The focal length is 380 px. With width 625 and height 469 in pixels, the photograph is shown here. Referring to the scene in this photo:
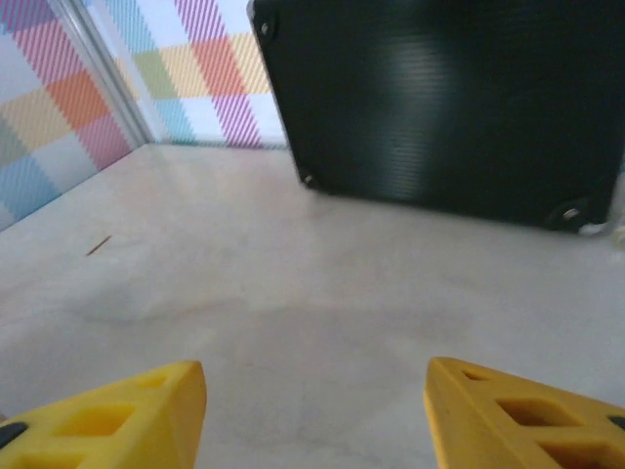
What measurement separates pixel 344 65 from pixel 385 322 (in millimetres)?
212

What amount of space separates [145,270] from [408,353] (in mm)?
306

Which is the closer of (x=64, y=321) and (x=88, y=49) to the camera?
(x=64, y=321)

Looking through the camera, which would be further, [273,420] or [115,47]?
[115,47]

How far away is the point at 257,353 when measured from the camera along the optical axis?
0.987 feet

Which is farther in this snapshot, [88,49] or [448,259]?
[88,49]

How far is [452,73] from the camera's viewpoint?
27.4 cm

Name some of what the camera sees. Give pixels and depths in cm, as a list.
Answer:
- black case (449, 98): 28.7 cm
- bare table (322, 283): 34.3 cm

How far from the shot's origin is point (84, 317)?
0.39 meters

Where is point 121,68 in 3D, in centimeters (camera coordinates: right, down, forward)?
(-36.8, -32.9, 75.0)

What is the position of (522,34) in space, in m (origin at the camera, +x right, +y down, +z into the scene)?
(0.133, -0.125, 0.236)

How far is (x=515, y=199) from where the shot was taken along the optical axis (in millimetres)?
313

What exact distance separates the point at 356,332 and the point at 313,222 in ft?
0.52

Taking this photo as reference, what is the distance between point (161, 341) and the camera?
0.34m

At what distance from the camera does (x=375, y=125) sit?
1.121 feet

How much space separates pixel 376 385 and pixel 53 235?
1.754ft

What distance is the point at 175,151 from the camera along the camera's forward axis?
71.7 centimetres

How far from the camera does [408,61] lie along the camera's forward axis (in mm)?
286
